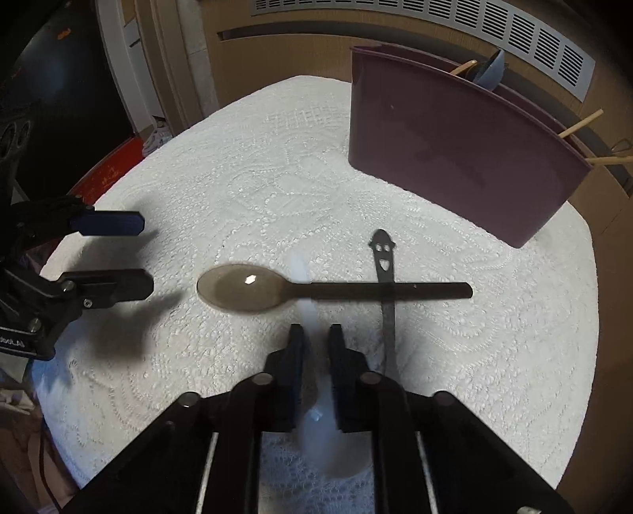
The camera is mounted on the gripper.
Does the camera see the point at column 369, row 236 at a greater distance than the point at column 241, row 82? No.
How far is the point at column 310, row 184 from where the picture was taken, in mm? The camera is 182 mm from the point at column 310, row 184.
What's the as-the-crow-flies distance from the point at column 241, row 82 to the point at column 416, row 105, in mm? It's about 546 mm.
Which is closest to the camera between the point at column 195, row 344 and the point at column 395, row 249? The point at column 195, row 344, I think.
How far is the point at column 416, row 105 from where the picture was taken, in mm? Close to 119 mm.
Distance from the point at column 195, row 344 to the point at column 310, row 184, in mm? Approximately 140 mm.
